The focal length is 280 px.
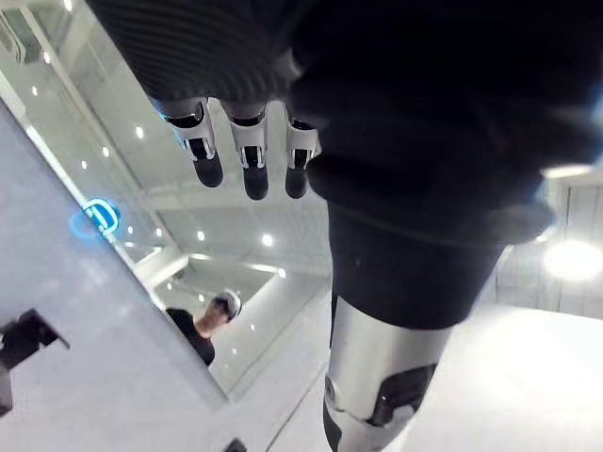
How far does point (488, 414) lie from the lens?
86.8 centimetres

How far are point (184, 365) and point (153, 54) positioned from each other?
0.560m

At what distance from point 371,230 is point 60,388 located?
0.514 meters

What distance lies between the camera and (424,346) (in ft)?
0.224

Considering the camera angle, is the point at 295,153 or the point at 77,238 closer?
the point at 295,153

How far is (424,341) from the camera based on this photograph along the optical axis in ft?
0.221

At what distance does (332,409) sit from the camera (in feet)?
0.289

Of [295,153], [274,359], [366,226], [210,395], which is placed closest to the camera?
[366,226]

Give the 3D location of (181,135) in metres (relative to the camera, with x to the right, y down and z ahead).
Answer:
(-0.051, -0.040, 0.113)

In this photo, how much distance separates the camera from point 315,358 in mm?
804

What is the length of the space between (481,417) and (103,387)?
3.303 ft

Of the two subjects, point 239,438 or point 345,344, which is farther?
point 239,438

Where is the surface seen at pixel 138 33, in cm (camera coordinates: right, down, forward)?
(-3.4, -4.0, 5.6)

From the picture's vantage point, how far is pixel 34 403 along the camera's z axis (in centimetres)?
35.8

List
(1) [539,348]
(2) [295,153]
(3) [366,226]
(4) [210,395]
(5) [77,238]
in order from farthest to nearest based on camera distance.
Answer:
(1) [539,348], (4) [210,395], (5) [77,238], (2) [295,153], (3) [366,226]

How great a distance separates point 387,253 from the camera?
2.39 inches

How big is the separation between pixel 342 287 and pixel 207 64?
0.193 ft

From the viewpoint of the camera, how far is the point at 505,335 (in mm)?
1046

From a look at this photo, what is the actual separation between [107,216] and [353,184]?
476 mm

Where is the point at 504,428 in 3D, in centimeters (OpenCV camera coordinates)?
(57.5, 56.8, 82.8)

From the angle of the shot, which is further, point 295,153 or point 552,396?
point 552,396

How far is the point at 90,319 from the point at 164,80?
0.464 meters

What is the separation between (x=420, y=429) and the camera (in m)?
0.893
